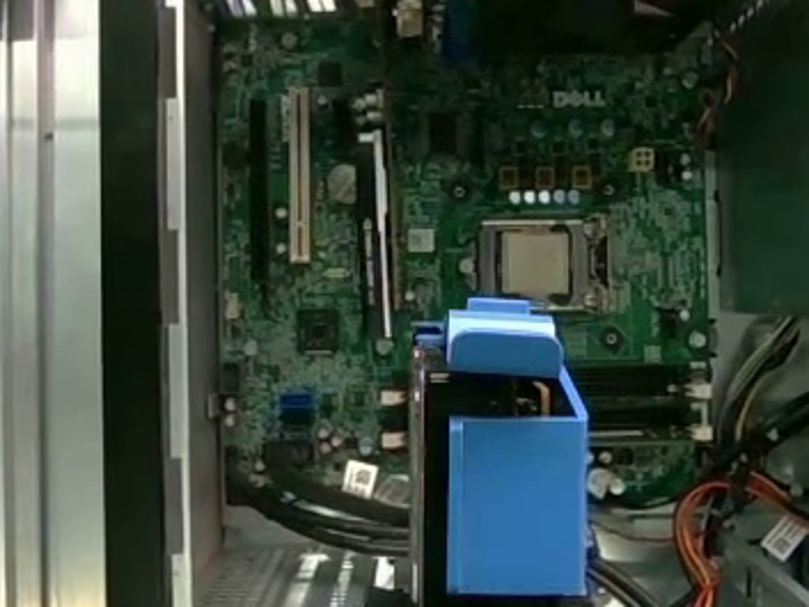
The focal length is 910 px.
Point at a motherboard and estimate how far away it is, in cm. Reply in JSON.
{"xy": [376, 221], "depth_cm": 38.5}
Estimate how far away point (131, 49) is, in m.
0.299
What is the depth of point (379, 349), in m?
0.449
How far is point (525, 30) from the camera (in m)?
0.371
